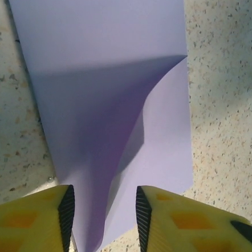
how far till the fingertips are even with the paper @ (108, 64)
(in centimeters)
4.1 cm in the pointing direction.
